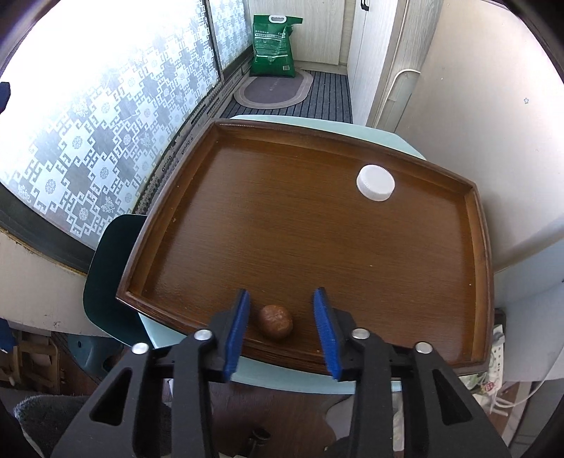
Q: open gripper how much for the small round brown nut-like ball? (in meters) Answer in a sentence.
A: The span of the small round brown nut-like ball from edge to edge is 0.019 m.
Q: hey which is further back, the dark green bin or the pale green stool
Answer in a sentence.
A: Of the dark green bin and the pale green stool, the one sitting further away is the dark green bin.
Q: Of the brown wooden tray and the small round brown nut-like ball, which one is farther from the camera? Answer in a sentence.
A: Between the small round brown nut-like ball and the brown wooden tray, the one lying at greater depth is the brown wooden tray.
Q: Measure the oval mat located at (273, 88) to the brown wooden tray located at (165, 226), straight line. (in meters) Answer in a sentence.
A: The oval mat and the brown wooden tray are 1.128 m apart.
